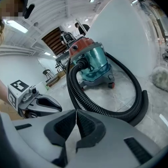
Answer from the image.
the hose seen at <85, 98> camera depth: 15 centimetres
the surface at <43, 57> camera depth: 363 centimetres
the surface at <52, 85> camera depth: 198 centimetres
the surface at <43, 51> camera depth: 289 centimetres
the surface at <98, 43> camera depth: 31 centimetres
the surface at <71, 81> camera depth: 19 centimetres
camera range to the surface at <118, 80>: 40 centimetres
